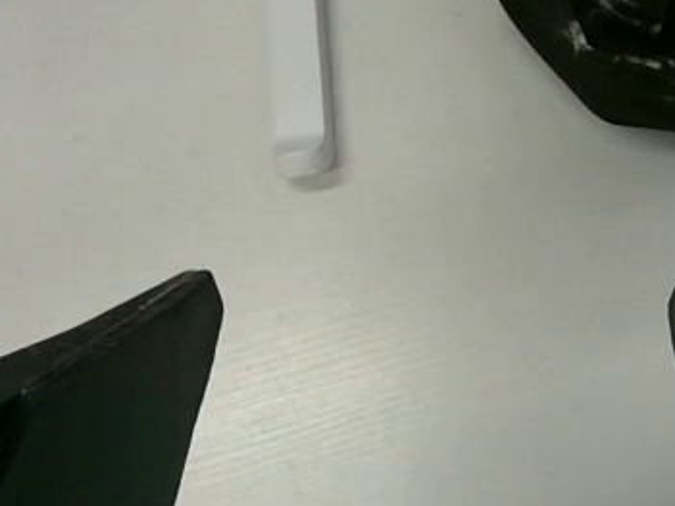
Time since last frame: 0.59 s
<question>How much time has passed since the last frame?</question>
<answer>0.59 seconds</answer>
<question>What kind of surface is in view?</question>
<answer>It is a pale, off-white surface with a faint wood-like grain.</answer>
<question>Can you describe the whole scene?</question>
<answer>The camera looks at a pale surface with a white bar-shaped object reaching in from the top edge. A dark, angular object is partly visible in the upper right corner. Dark gripper parts show at the lower left and at the right edge.</answer>
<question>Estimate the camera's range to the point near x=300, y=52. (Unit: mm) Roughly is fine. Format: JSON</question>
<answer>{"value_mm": 427}</answer>
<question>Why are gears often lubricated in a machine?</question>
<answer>Lubrication reduces friction and wear between the gear teeth.</answer>
